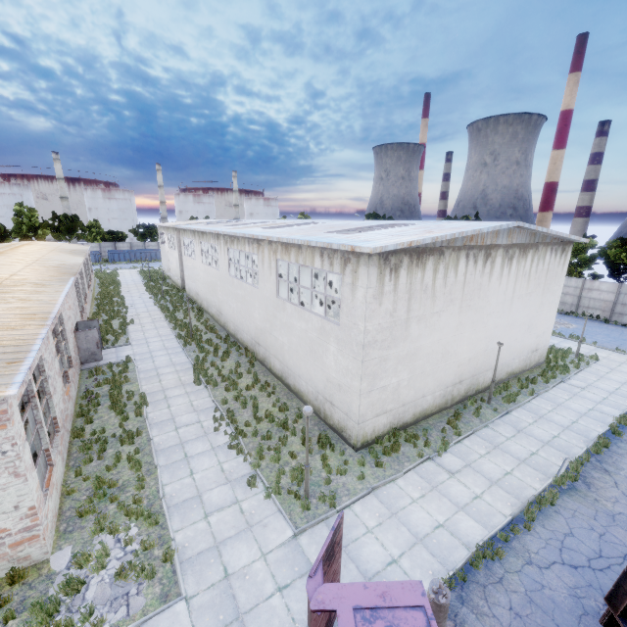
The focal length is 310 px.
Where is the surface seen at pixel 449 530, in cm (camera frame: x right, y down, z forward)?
(408, 652, 942)

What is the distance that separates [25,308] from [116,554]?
1069 cm

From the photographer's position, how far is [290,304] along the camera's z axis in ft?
51.2

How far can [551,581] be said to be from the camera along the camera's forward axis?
320 inches

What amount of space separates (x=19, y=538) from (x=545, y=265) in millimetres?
24154

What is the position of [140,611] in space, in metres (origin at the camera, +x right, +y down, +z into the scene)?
(-4.06, 7.00, 7.36)

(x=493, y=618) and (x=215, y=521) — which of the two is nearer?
(x=493, y=618)

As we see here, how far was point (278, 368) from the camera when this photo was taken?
58.8 ft

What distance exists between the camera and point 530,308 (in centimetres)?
1791

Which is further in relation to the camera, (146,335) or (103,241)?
(103,241)

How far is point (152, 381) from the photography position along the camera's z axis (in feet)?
58.3

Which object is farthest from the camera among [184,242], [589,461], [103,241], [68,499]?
[103,241]

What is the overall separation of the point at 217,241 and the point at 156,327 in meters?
9.18

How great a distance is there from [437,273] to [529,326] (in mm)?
9980

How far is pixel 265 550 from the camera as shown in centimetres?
876

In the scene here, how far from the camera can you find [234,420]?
14.2 m

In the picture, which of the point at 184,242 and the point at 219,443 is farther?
the point at 184,242

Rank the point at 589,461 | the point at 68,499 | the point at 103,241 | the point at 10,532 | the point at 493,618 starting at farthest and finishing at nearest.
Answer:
the point at 103,241, the point at 589,461, the point at 68,499, the point at 10,532, the point at 493,618

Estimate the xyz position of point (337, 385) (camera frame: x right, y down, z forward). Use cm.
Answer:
(100, 299, 1304)

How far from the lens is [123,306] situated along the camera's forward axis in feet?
105

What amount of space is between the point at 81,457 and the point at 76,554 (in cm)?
503

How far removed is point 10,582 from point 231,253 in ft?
117

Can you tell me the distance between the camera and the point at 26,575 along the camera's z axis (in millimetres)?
7980
